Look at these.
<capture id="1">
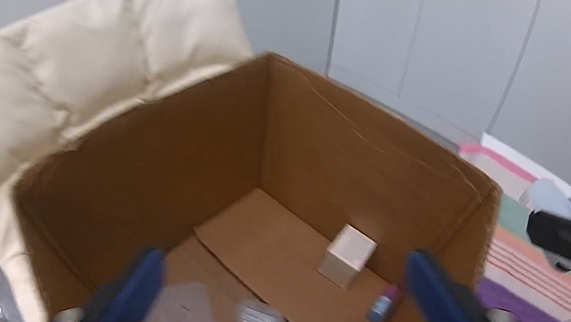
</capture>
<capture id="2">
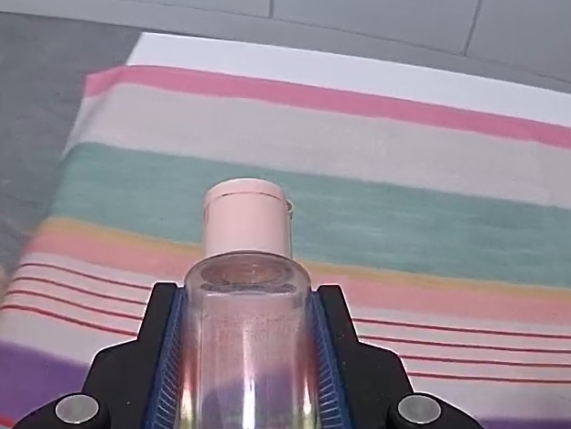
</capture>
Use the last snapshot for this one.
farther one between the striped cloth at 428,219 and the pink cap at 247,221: the striped cloth
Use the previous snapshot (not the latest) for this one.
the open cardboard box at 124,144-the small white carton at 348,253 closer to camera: the open cardboard box
